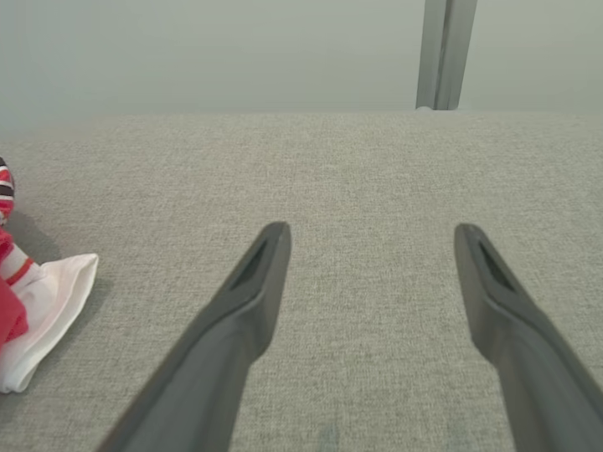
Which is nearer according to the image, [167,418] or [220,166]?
[167,418]

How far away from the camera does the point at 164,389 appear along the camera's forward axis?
2.61 inches

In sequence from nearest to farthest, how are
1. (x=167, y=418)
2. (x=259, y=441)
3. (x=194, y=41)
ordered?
(x=167, y=418), (x=259, y=441), (x=194, y=41)

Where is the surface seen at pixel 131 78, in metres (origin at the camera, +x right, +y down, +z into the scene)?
(-0.253, -0.224, 0.646)

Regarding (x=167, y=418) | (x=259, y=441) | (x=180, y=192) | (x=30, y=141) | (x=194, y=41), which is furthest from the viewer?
(x=194, y=41)

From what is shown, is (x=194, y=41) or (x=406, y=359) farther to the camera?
(x=194, y=41)

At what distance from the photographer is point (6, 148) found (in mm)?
364

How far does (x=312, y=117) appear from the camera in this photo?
0.370 m

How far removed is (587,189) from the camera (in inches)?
9.67

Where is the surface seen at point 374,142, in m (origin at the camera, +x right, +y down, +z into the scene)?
(0.058, -0.066, 0.318)

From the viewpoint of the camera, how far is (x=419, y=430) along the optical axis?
150 millimetres

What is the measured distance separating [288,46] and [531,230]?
49.5cm

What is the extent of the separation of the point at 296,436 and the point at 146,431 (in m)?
0.107

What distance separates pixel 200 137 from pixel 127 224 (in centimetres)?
11.7

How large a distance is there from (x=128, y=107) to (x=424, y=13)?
475 mm

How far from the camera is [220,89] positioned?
652mm

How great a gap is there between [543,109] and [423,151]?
0.490 m

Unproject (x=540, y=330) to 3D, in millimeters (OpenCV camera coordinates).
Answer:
(41, 18, 66)

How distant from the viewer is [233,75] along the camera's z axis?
0.638 m

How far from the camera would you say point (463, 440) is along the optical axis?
14.5cm

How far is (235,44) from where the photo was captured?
0.608 meters

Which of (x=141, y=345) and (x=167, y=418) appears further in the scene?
(x=141, y=345)

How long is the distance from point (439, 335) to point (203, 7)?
56.9 centimetres
